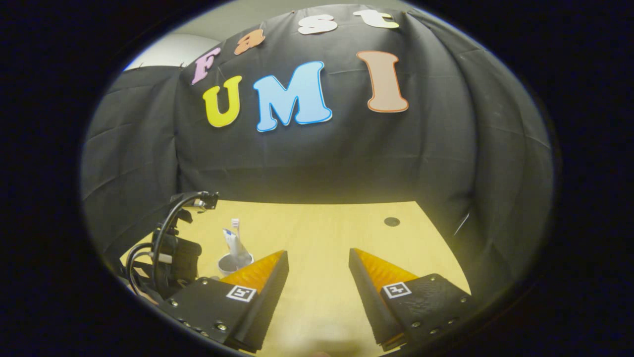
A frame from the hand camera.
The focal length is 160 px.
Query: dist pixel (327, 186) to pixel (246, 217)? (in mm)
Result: 363
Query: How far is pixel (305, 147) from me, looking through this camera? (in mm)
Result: 610
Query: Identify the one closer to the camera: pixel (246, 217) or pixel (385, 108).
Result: pixel (385, 108)
